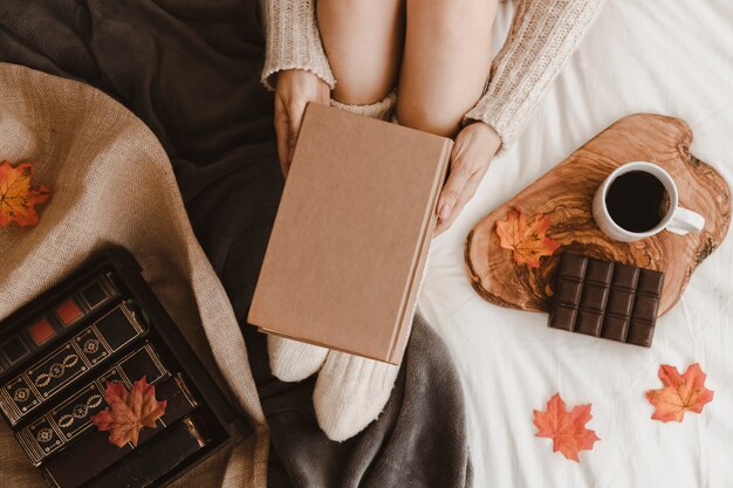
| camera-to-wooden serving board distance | 109.6 cm |
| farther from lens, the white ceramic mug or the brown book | the white ceramic mug |
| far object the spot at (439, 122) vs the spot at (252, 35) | the spot at (252, 35) |
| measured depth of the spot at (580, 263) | 107.7 cm |
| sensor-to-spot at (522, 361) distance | 111.7 cm |
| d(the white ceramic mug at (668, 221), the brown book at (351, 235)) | 38.7 cm |
